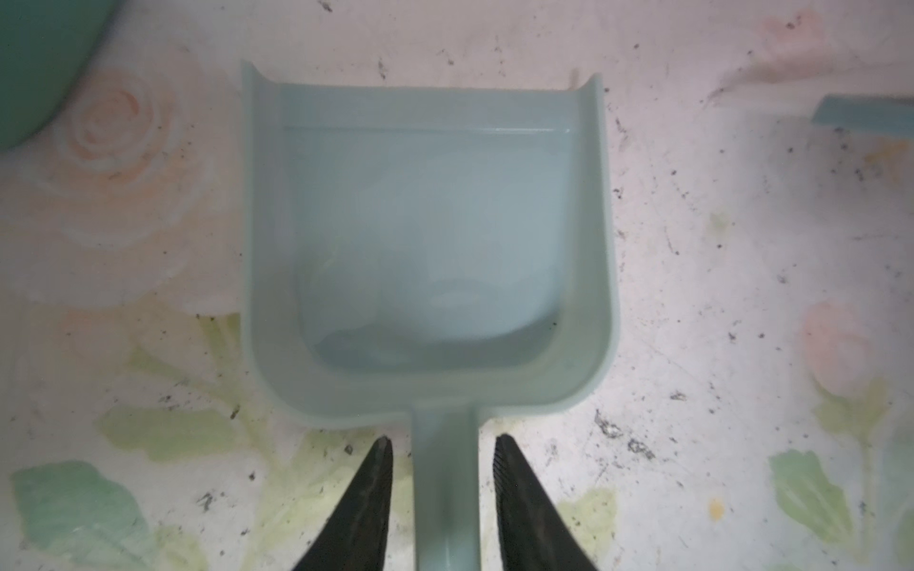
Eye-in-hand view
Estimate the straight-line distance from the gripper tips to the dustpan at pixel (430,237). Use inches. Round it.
3
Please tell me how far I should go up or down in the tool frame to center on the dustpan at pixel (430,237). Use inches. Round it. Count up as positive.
2
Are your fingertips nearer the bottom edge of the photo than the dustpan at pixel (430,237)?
yes
